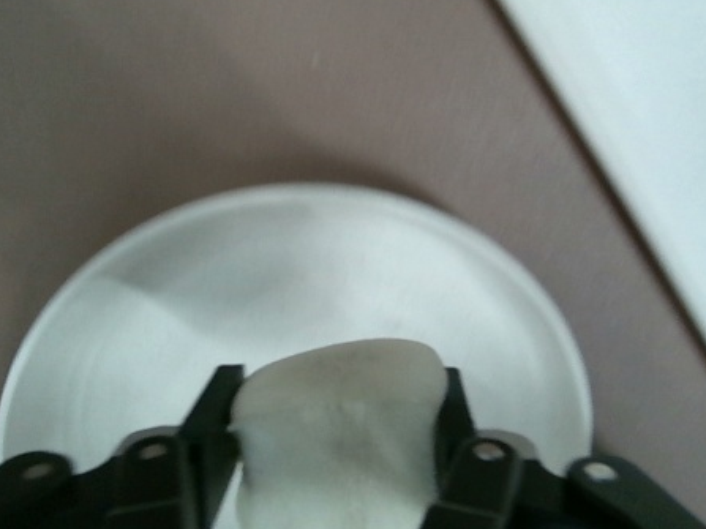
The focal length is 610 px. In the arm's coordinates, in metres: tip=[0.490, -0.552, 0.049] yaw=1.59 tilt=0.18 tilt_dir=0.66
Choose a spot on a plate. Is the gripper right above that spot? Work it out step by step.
Plate: pixel (259, 275)
Spot straight below the gripper: (336, 422)
Error right in the image ≈ -0.022 m
Error up in the image ≈ 0.024 m
Image right, in the arm's axes = (cos(yaw), sin(yaw)) = (cos(1.59), sin(1.59)) = (-0.019, 1.000)
Image up, in the arm's axes = (-sin(yaw), cos(yaw)) = (-1.000, -0.019)
Move = error right * image right + error up * image up = -0.022 * (-0.019, 1.000) + 0.024 * (-1.000, -0.019) = (-0.024, -0.022) m
New position = tip + move = (0.490, -0.552) + (-0.024, -0.022) = (0.466, -0.574) m
Length of the move = sqrt((-0.024)^2 + (-0.022)^2) = 0.033 m
Lined up (within 0.02 m)? 0.033 >= 0.02, so no
